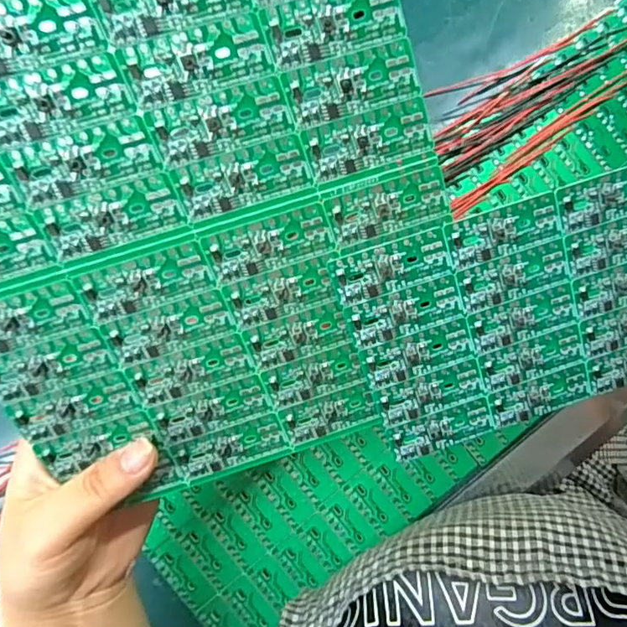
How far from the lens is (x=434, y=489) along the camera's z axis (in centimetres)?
34.8

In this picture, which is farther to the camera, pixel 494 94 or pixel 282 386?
pixel 494 94

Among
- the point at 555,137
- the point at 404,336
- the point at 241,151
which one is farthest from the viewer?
the point at 555,137

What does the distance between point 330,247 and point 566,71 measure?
0.261 meters

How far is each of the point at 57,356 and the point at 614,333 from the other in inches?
9.07

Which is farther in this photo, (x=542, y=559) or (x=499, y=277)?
(x=542, y=559)

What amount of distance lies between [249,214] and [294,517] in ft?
0.755

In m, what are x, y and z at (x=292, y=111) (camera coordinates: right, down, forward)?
(-0.006, -0.073, 0.194)

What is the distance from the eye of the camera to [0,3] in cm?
18.3

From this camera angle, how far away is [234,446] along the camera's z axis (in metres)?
0.245

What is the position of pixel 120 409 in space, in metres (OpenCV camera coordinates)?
(-0.075, 0.039, 0.239)

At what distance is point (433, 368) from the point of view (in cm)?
22.4

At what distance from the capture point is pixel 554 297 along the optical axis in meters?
0.212

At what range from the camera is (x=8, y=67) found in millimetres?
191

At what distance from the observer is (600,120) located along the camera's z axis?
34.1 centimetres

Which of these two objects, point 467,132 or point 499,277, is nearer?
point 499,277

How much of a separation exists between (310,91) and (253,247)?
61 millimetres

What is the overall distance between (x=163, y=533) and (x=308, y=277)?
235 millimetres

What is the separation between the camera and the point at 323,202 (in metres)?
0.206

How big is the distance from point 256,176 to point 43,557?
0.568ft

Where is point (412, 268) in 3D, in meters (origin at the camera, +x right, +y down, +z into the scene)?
(0.042, -0.018, 0.209)

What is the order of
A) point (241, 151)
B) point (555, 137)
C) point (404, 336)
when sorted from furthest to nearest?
1. point (555, 137)
2. point (404, 336)
3. point (241, 151)

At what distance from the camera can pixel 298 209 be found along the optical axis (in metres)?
0.207
